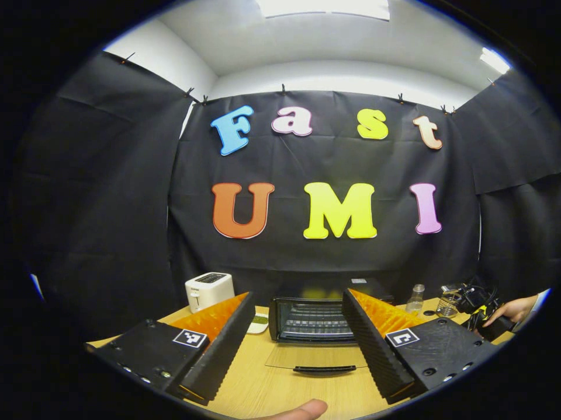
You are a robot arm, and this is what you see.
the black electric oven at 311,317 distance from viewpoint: 50.3 centimetres.
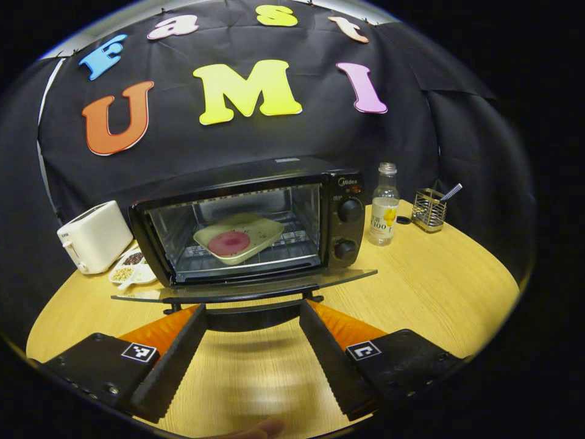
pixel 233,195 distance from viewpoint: 21.7 centimetres.
